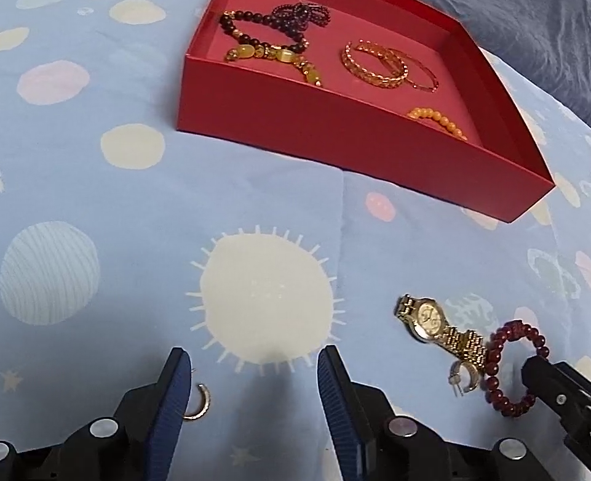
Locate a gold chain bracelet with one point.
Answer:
(374,62)

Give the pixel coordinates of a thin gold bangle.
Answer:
(424,76)

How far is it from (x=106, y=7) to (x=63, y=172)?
18.3cm

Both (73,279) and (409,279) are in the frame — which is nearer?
(73,279)

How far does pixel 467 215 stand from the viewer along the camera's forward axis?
9.31 inches

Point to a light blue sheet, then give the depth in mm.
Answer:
(55, 177), 154 mm

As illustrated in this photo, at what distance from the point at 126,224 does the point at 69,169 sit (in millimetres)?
45

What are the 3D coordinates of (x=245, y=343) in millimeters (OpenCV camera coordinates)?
(-20, 42, 148)

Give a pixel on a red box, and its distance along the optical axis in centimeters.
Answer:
[349, 133], 19.2 centimeters

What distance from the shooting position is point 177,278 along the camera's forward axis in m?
0.152

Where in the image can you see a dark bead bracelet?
(251,25)

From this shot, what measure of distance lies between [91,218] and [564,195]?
414mm

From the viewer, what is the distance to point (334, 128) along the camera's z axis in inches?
7.41

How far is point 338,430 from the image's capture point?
94 millimetres

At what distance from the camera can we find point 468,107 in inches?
12.48

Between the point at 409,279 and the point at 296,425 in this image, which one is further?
the point at 409,279

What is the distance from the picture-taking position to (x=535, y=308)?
0.722ft

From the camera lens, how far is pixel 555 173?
0.340 m

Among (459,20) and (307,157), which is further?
(459,20)

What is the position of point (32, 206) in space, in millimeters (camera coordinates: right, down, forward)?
(-119, -17, 143)

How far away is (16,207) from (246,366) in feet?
0.417

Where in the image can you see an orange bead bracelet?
(439, 119)

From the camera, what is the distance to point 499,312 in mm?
205
